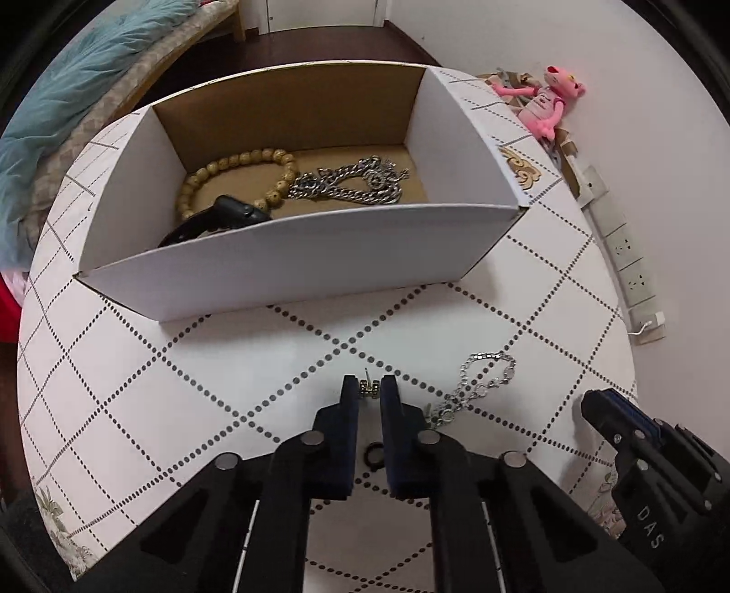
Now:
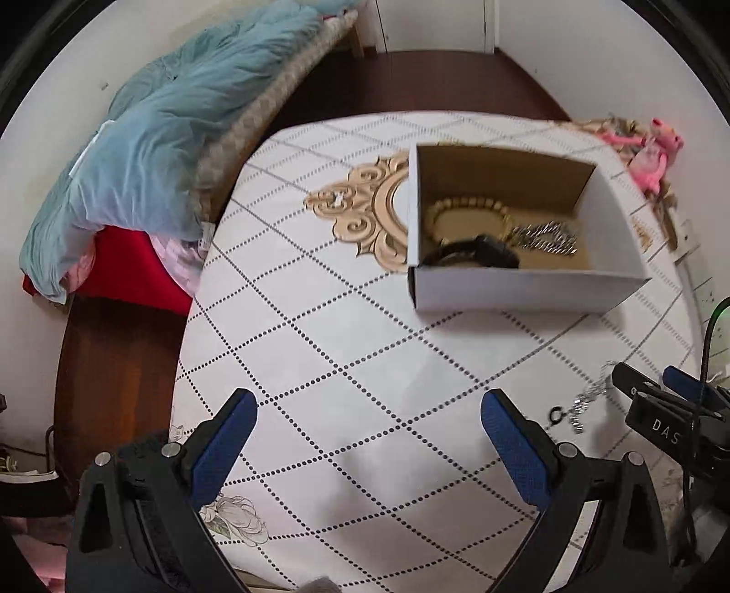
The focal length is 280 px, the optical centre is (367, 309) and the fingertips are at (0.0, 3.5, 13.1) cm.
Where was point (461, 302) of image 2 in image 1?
[192, 301]
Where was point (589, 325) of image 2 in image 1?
[429, 303]
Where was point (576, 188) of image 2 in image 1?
[400, 105]
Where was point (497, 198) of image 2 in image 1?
[279, 145]
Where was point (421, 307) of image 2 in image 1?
[155, 317]
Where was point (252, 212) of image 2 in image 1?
[54, 231]
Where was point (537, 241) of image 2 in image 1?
[335, 189]
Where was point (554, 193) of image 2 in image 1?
[367, 120]
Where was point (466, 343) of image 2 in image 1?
[216, 360]
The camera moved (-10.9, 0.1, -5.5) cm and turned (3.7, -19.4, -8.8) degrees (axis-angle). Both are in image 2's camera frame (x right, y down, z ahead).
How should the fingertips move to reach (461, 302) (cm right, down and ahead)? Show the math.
Match in image 1: (192, 301)
Lens distortion: too large to triangulate
Depth ≈ 18.8 cm
Right of the camera ≈ 6.6 cm
Down from the camera ≈ -0.5 cm
Offset = (right, down, depth) - fingertips = (6.6, -0.5, 18.8) - (0.0, 3.5, 13.1) = (6.6, -4.0, 5.7) cm
Between the fingers? no
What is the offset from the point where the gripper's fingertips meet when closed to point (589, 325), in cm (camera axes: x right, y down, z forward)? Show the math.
Match in image 1: (429, 303)
Lens distortion: too large to triangulate
Depth ≈ 18.2 cm
Right of the camera ≈ 18.8 cm
Down from the camera ≈ 1.3 cm
Offset = (right, down, depth) - fingertips = (18.8, 1.3, 18.2) - (0.0, 3.5, 13.1) = (18.8, -2.2, 5.1) cm
Between the fingers? no
